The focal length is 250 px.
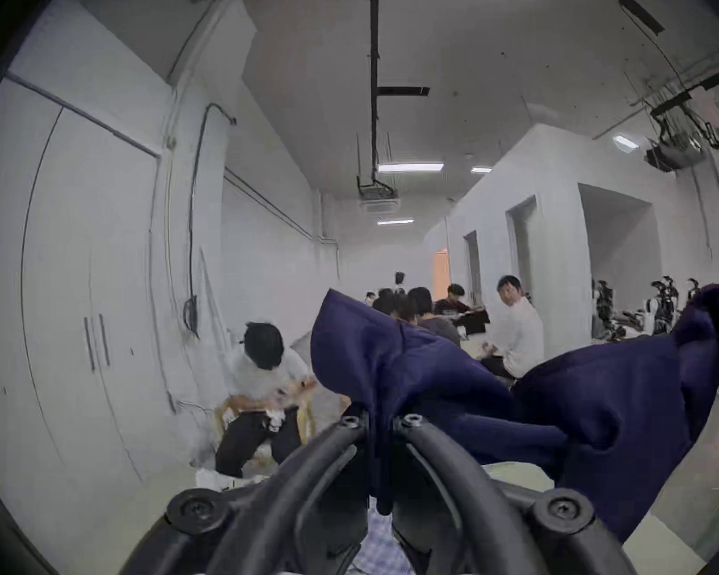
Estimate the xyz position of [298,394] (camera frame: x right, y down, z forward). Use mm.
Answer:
(-354, 599, 1329)

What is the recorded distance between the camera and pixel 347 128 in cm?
554.6

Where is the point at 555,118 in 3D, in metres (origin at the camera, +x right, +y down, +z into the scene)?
(4.678, -4.321, 4.055)

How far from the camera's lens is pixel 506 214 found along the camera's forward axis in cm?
328.6

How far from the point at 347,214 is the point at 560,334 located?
8038mm

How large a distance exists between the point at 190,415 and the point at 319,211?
28.040ft

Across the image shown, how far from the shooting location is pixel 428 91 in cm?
419.2

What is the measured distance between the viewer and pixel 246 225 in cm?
418.4

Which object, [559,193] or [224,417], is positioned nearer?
[224,417]

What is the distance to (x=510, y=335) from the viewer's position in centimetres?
176.8

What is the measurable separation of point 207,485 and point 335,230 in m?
8.941

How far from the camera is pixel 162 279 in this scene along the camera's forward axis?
1464 mm

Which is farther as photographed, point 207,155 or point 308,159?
point 308,159

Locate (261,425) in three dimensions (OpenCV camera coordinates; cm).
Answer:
(-56.9, 76.7, 122.8)

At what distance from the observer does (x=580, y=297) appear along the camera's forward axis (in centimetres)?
204.0

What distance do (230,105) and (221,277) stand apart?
79.34 inches

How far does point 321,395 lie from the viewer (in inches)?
118.96

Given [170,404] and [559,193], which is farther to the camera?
[559,193]

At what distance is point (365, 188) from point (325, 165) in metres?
2.480

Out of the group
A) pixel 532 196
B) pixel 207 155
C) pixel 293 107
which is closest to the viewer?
pixel 207 155

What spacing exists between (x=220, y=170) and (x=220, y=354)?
1.837 meters

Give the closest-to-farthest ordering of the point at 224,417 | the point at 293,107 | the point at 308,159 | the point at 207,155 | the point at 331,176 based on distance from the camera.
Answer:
the point at 224,417 → the point at 207,155 → the point at 293,107 → the point at 308,159 → the point at 331,176

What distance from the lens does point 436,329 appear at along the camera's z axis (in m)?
1.756
